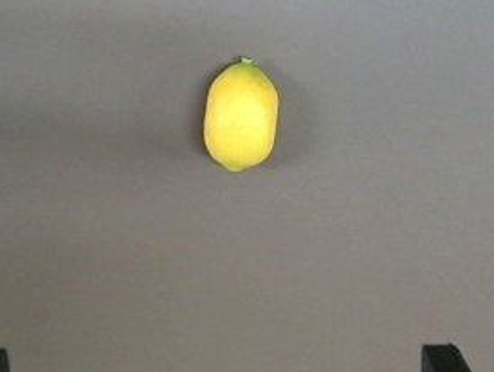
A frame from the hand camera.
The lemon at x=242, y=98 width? 5.6 centimeters
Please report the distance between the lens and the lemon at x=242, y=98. 54.9 centimeters
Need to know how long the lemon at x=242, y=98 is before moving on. 8.9 centimeters
